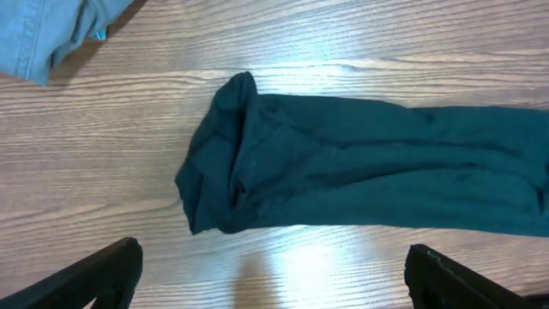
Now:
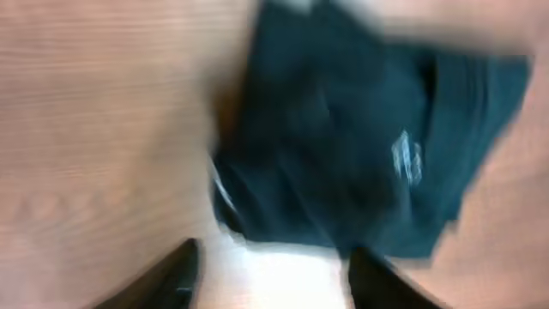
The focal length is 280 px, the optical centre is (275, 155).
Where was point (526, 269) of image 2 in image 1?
[512, 242]
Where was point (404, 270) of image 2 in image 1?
[436, 243]
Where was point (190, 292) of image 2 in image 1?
on the gripper
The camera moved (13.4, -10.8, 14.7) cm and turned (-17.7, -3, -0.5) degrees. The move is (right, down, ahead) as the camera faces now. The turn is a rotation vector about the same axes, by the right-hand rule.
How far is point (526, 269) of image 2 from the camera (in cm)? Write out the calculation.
Match in image 1: (512, 242)
Lens distortion: small
Corrected for the turn = (512, 242) rotated by (17.7, 3, 0.5) degrees = (526, 157)
Shift in y = 157 − 269 = -112 px
Pixels from centre = 157 − 155 = 2 px
Depth = (focal length × move down − pixels from centre × move ahead) ÷ shift = (280 × (-10.8) − 2 × 14.7) ÷ (-112) = (-3024 − 29.4) ÷ (-112) = -3053.4 ÷ (-112) = 27.3 cm
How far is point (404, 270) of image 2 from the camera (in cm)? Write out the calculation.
Match in image 1: (436, 243)
Lens distortion: small
Corrected for the turn = (436, 243) rotated by (17.7, 3, 0.5) degrees = (447, 156)
Shift in y = 156 − 270 = -114 px
Pixels from centre = 156 − 155 = 1 px
Depth = (focal length × move down − pixels from centre × move ahead) ÷ shift = (280 × (-10.8) − 1 × 14.7) ÷ (-114) = (-3024 − 14.7) ÷ (-114) = -3038.7 ÷ (-114) = 26.7 cm
